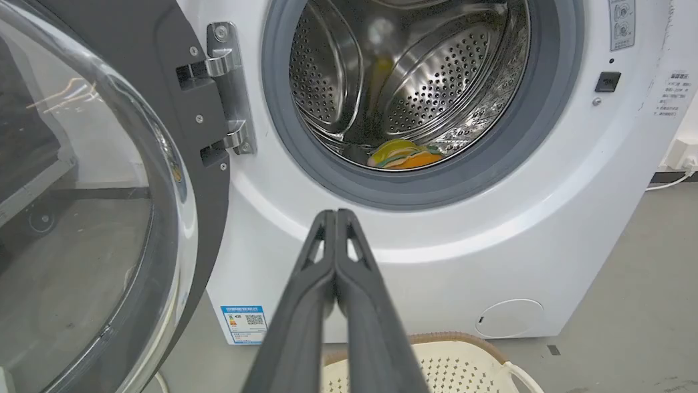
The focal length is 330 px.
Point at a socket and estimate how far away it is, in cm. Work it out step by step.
Location: (686, 147)
Edge pixels: (678, 169), (695, 139)
Size in pixels = √((695 - 678)² + (169 - 139)²) = 34 px
Real size ≈ 9.8 cm
Depth = focal length × real size / size in pixels = 330 × 9.8 / 34 = 95.1 cm
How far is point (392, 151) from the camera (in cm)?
61.1
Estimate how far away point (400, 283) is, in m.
0.496
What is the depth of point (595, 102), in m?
0.358
